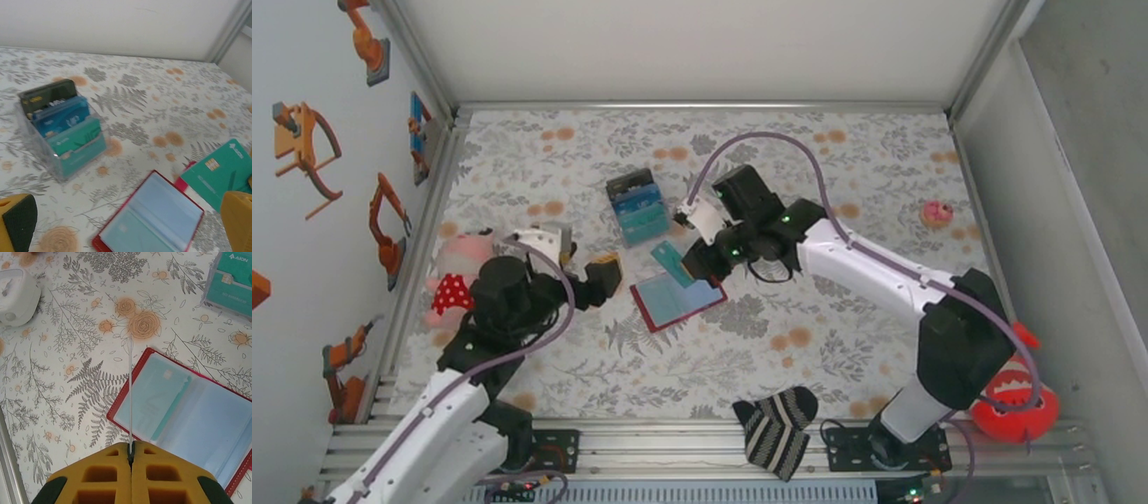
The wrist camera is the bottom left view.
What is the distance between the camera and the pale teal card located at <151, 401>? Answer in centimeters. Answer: About 24.4 cm.
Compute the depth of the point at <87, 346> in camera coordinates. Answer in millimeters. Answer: About 302 mm.
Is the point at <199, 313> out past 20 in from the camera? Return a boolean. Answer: False
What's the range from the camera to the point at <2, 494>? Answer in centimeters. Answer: About 29.2 cm.
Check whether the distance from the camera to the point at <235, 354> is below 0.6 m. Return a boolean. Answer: True
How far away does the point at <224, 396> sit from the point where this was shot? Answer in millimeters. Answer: About 218 mm.
